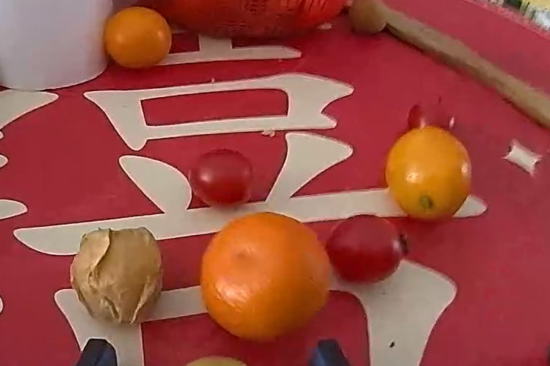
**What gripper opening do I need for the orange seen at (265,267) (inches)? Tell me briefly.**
Roughly 1.3 in.

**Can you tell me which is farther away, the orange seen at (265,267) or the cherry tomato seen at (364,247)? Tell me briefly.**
The cherry tomato is more distant.

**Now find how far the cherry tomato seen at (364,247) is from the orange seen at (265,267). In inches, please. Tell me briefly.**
Roughly 1.5 in in a straight line.

